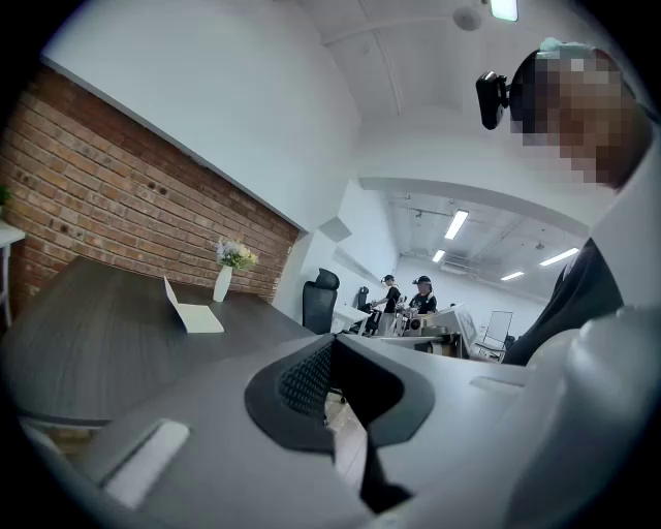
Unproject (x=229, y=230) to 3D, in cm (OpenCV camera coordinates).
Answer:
(-66.2, -20.8, 90.7)

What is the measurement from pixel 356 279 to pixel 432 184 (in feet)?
7.484

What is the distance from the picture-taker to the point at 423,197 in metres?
2.533

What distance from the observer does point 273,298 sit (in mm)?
1389

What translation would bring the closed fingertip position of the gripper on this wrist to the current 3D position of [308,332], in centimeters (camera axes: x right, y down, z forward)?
(-14.6, 36.5, 77.9)

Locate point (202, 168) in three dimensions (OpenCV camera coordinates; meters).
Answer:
(-0.717, -0.526, 0.649)

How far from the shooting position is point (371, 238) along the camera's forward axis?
265.8 cm

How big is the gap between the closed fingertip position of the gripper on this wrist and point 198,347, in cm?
54.3

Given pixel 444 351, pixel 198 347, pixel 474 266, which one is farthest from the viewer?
pixel 474 266

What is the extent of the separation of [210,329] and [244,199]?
2.675ft

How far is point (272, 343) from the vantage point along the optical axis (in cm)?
61.0

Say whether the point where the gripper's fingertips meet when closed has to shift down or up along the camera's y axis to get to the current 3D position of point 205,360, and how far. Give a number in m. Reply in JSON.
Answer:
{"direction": "down", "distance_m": 0.232}

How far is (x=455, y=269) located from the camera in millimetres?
4502

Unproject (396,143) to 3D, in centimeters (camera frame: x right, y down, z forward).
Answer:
(67.3, -124.5, 132.2)

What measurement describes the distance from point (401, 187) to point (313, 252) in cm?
103.3

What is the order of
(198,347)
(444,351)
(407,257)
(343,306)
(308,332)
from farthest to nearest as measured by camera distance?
(407,257), (343,306), (308,332), (198,347), (444,351)

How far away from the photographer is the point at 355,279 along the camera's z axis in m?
3.106

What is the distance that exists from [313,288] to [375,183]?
1.159 meters

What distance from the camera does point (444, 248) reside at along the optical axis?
412.8 cm

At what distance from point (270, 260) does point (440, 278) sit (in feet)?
18.474

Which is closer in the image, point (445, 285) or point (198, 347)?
point (198, 347)

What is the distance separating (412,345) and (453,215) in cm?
350.0

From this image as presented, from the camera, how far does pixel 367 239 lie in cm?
251.5

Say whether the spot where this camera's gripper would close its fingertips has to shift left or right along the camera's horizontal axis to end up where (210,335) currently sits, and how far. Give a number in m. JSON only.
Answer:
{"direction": "left", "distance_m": 0.450}

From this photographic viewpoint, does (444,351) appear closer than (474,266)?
Yes

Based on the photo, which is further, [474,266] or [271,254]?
[474,266]

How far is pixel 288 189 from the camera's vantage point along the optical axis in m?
1.047
